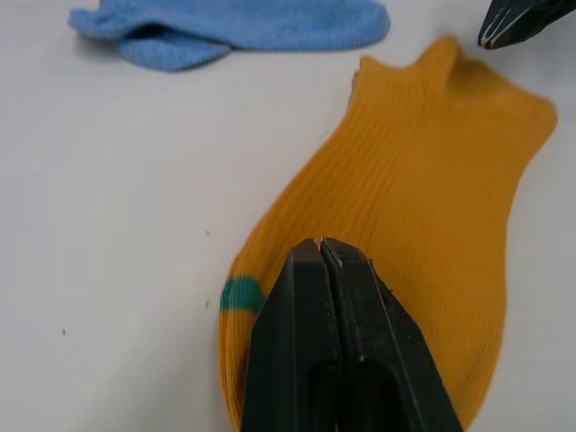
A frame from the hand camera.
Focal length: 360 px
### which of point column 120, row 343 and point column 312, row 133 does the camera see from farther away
point column 312, row 133

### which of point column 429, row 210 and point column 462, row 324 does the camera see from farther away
point column 429, row 210

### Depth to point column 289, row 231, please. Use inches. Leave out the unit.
4.6

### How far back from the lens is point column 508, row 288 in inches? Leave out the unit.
4.7

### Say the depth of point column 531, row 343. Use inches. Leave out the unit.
4.3

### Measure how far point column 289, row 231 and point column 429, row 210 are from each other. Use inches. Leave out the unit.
2.0

